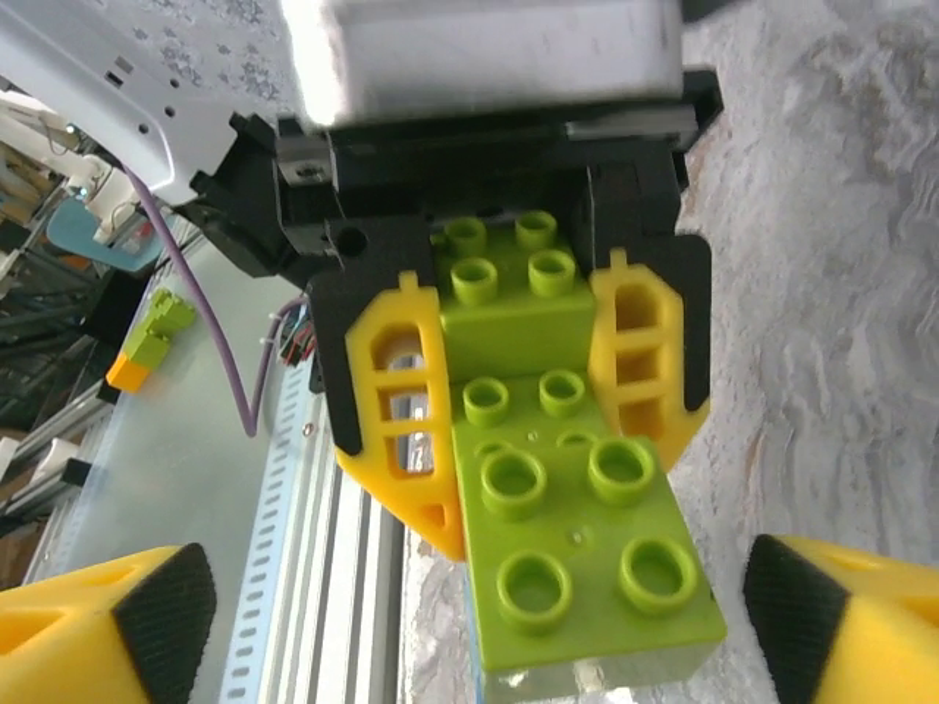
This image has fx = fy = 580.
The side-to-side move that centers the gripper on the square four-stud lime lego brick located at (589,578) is 0.6 in to the right.
